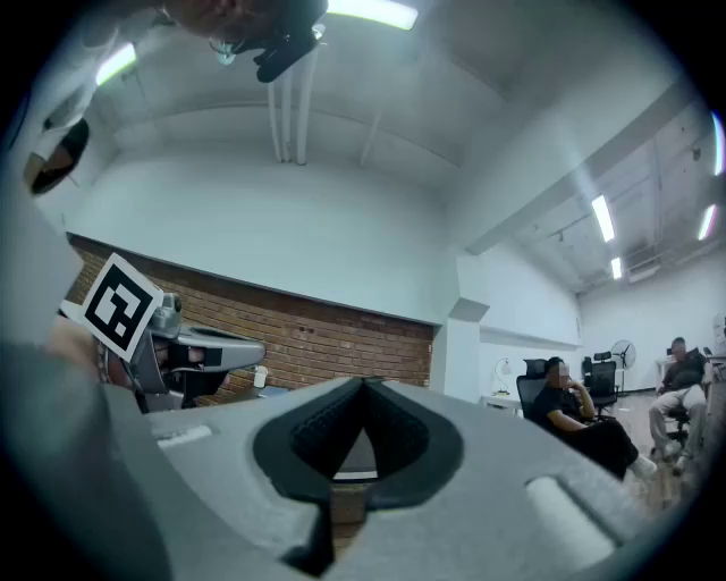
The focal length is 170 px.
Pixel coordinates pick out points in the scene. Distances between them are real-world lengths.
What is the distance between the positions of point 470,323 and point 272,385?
173.3 cm

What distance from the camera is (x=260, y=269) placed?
44.16 inches

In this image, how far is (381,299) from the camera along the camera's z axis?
1.336 m

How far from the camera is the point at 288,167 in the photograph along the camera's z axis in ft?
4.876

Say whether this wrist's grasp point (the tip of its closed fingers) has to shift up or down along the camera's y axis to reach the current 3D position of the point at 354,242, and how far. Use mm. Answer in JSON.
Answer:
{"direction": "up", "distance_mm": 461}

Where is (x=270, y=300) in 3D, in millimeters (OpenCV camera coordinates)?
(-717, 75, 1212)

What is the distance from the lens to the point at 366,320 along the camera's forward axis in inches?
54.86

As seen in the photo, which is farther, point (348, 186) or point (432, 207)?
point (432, 207)

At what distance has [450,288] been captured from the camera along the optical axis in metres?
1.432

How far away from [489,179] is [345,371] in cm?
211.6

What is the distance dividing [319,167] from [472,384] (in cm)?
262.8

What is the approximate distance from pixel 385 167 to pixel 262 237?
1.643 metres

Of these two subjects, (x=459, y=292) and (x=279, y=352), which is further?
(x=459, y=292)

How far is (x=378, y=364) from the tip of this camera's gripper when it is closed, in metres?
1.321

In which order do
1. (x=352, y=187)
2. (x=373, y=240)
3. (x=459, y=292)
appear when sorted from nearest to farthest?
1. (x=459, y=292)
2. (x=373, y=240)
3. (x=352, y=187)

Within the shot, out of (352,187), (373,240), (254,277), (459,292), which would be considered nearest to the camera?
(254,277)

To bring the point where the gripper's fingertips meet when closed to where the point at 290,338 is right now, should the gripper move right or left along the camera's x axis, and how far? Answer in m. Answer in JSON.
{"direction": "left", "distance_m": 0.532}

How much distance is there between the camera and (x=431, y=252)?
166.8 centimetres

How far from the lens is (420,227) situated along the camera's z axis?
173.4 centimetres

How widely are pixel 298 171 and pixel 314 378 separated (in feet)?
6.318

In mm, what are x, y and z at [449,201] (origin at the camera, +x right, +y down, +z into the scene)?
(1042, -1089, 1839)

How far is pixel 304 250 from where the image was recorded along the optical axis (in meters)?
1.269

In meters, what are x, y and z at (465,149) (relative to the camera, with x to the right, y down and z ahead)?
(1.238, -1.730, 1.566)

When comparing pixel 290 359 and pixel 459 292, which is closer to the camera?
pixel 290 359

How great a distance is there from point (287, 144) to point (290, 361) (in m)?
1.996

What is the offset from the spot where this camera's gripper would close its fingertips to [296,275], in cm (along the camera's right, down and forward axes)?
(-48.6, -16.3, 108.6)

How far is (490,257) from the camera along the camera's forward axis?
6.583 feet
